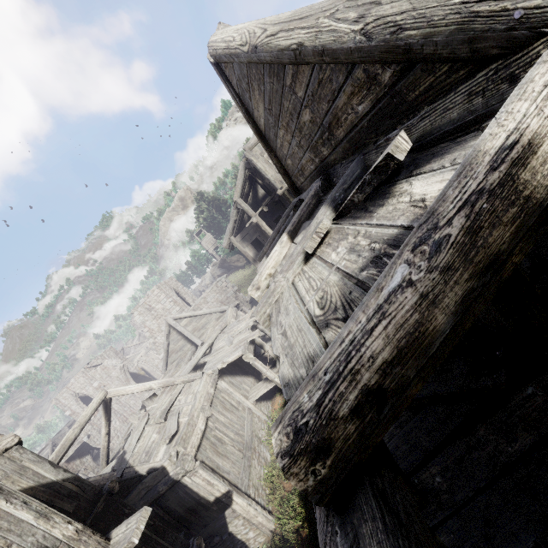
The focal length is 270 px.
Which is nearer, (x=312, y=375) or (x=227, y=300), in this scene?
(x=312, y=375)

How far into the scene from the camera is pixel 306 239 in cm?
336

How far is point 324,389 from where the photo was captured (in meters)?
1.20

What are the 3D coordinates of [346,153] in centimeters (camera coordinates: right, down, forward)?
(99, -165, 376)

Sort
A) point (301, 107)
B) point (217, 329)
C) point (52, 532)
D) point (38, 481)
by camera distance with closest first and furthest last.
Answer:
point (301, 107) < point (52, 532) < point (38, 481) < point (217, 329)

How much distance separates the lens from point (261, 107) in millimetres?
5047

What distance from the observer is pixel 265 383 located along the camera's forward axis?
15.2m

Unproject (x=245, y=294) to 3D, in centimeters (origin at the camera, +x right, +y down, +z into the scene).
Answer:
(-422, 296, 4034)

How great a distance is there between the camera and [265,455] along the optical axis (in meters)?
12.7

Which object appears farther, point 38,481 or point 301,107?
point 38,481

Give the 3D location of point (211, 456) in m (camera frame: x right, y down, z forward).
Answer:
(-2.46, 7.14, 10.70)

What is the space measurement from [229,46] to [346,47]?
105 inches

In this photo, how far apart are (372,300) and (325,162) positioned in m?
4.04

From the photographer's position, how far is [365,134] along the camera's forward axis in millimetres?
2973

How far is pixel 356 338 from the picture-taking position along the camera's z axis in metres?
1.19

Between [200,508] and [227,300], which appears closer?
[200,508]

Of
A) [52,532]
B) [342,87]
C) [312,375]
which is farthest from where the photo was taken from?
[52,532]

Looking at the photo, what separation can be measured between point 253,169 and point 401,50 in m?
16.5

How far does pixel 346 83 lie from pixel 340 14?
1.77 ft

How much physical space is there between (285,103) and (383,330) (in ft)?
13.0

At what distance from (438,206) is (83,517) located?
30.3ft

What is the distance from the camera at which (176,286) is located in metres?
34.8

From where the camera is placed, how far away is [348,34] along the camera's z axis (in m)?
2.02
